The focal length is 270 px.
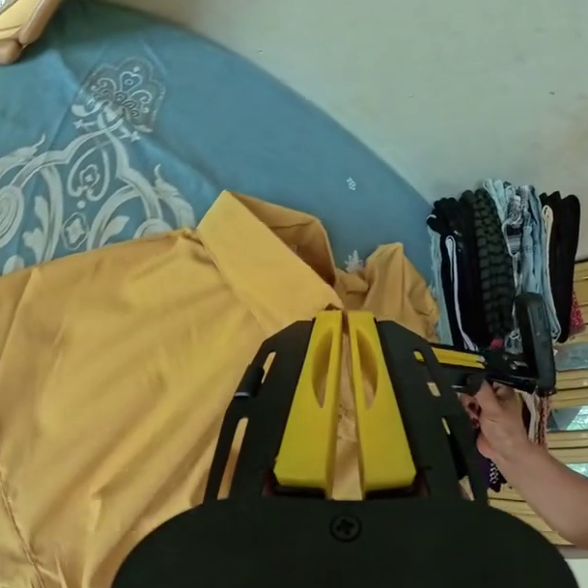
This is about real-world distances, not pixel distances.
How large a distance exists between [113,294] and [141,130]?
194mm

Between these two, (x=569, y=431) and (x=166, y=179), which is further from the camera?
(x=569, y=431)

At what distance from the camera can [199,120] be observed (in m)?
0.319

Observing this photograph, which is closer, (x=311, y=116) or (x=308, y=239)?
(x=308, y=239)

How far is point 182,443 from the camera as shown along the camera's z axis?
0.748ft

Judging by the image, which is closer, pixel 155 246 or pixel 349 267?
pixel 155 246

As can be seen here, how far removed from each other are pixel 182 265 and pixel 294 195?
0.213 metres

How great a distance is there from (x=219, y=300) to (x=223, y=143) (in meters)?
0.217

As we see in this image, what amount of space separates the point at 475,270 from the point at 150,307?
28.20 inches

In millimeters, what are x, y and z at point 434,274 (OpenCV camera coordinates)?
(396, -62, 706)

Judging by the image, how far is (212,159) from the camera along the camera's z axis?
0.326 metres

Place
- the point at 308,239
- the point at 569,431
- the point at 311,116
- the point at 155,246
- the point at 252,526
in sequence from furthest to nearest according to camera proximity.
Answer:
the point at 569,431, the point at 311,116, the point at 308,239, the point at 155,246, the point at 252,526

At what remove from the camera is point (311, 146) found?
17.66 inches

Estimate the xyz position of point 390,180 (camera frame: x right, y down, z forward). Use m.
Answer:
(0.230, -0.290, 0.620)

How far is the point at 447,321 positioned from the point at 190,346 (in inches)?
26.11

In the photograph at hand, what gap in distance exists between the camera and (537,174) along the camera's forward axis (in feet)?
1.856

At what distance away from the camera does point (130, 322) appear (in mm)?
233

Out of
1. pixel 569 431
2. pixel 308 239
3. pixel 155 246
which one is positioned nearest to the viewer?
pixel 155 246

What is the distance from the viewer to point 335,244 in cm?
44.3

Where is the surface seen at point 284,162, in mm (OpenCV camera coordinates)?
(-20, -203, 401)

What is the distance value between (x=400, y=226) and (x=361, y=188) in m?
0.153

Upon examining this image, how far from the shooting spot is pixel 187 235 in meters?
0.282

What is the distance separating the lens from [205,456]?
236 mm
